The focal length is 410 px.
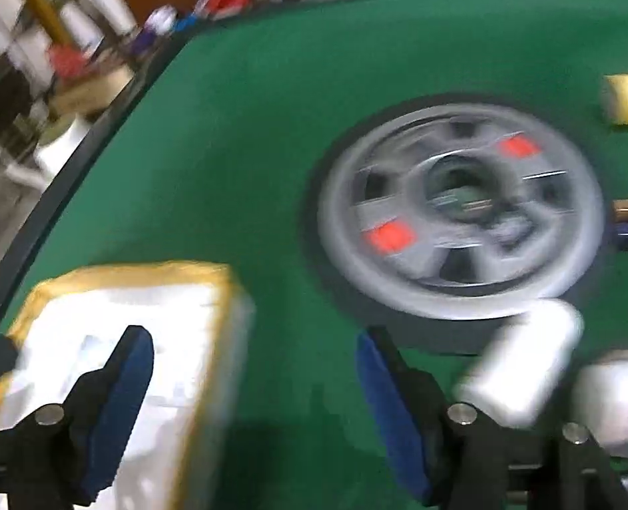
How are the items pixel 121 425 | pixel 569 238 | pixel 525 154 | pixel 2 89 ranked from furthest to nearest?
pixel 2 89, pixel 525 154, pixel 569 238, pixel 121 425

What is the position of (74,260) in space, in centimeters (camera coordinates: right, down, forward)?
(-22.0, 0.8, 33.4)

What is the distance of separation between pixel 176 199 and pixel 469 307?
25.8 cm

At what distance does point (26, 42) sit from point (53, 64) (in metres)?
0.48

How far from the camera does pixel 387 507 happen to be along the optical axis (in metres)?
0.17

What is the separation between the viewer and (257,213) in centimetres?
30.9

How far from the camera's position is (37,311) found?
0.28 m

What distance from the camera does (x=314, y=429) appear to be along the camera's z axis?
0.20 meters

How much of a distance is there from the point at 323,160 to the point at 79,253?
240 mm

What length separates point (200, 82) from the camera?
474 mm

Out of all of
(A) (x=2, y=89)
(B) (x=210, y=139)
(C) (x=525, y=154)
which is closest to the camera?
(C) (x=525, y=154)

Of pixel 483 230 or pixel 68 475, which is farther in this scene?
pixel 483 230

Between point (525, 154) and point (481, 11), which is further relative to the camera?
point (481, 11)

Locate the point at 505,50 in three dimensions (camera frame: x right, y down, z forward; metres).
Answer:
(0.207, -0.204, 0.355)

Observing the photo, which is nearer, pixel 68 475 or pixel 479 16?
pixel 68 475

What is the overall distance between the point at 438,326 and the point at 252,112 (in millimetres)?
288

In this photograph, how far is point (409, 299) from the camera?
0.23 metres

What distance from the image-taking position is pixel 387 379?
9.7 centimetres

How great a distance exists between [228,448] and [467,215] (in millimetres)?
202

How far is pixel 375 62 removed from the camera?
0.39 m

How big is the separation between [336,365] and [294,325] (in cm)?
3.8

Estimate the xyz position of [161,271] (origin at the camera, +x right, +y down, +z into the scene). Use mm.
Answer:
(-92, 11, 236)

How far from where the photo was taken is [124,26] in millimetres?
2118
